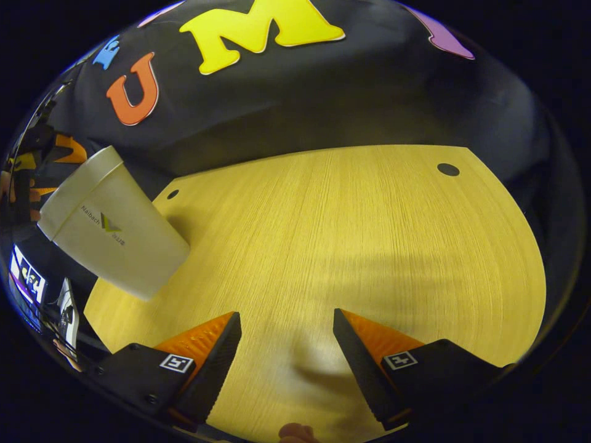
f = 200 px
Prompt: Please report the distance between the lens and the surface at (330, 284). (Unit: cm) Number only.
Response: 26.3

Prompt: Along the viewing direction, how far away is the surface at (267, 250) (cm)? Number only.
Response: 34.0

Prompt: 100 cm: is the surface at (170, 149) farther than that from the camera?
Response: no

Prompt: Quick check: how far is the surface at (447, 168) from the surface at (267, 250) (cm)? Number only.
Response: 46.5

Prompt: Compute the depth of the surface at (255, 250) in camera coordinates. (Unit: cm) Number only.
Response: 34.6

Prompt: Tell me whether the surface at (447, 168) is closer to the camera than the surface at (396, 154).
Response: yes

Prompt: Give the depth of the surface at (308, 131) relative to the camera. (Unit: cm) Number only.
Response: 48.2

